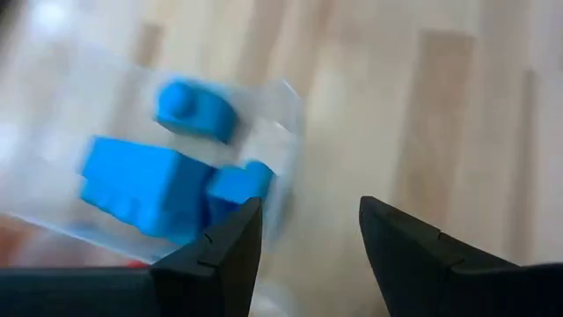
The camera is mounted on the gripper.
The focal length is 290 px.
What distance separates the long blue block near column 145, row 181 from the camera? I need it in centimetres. 19.4 centimetres
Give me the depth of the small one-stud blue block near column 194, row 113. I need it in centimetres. 23.5 centimetres
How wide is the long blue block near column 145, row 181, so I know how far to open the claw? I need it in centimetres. 5.6 centimetres
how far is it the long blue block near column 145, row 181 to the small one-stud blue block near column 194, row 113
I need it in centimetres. 7.1 centimetres
